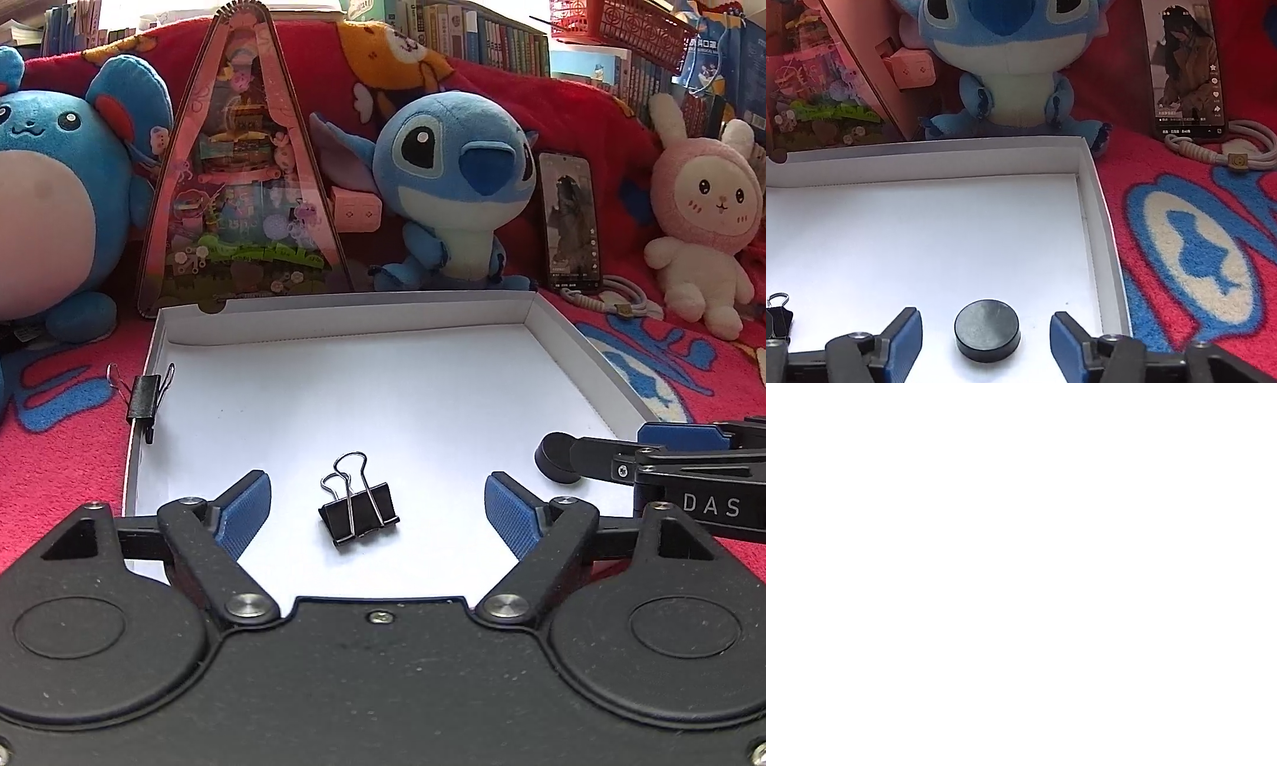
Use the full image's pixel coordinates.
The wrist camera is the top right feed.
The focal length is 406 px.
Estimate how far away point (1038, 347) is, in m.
0.198
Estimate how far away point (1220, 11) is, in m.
0.320
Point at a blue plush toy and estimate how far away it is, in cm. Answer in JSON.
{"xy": [1006, 37], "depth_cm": 27.4}
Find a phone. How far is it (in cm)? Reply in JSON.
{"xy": [1182, 58], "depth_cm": 33.4}
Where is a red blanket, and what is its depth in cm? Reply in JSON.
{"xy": [1267, 286], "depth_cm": 20.3}
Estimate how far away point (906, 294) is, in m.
0.232
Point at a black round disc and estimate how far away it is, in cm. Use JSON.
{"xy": [988, 329], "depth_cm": 19.7}
